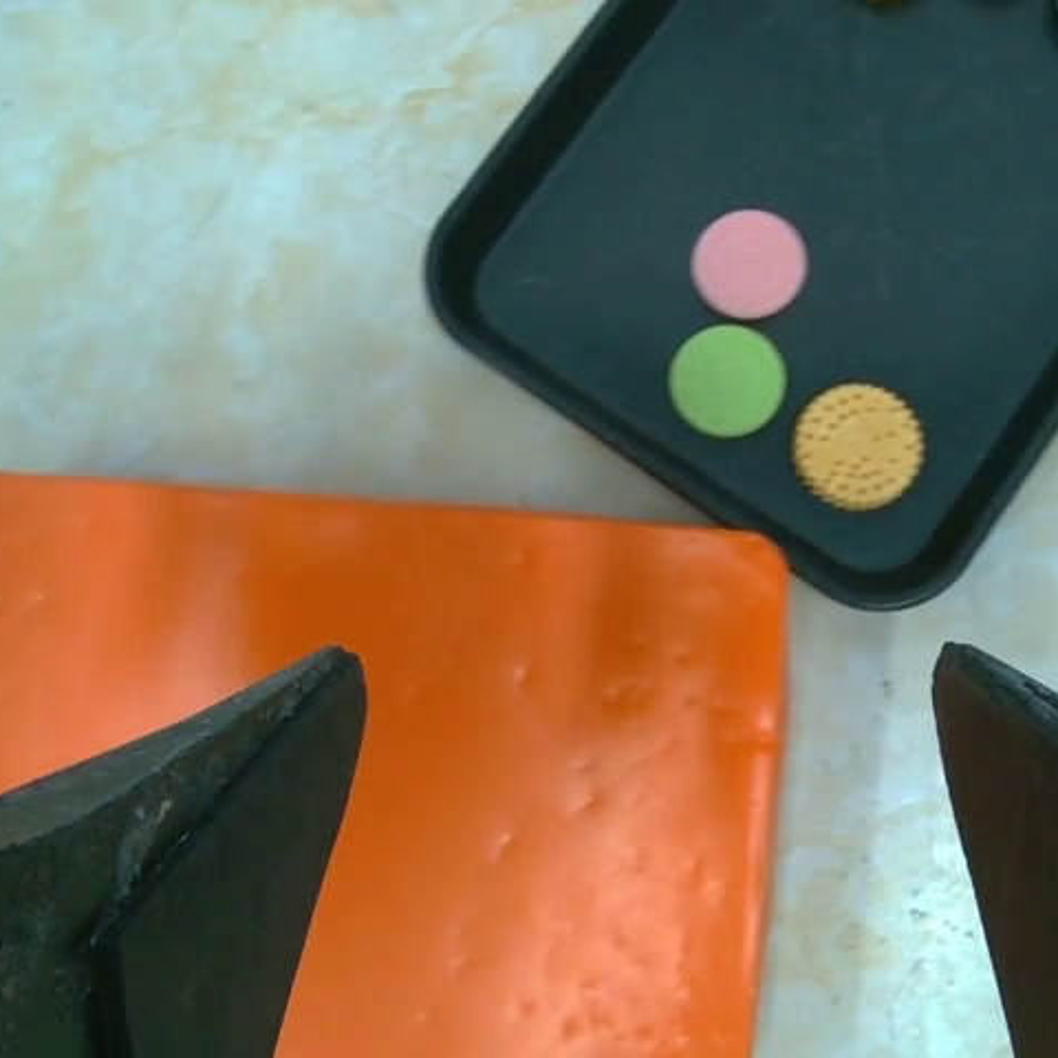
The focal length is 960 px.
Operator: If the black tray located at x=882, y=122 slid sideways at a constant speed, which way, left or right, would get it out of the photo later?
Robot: left
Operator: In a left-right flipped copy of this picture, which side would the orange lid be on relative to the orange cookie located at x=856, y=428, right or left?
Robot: right
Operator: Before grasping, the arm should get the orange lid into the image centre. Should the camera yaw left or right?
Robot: left
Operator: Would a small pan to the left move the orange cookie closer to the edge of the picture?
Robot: yes
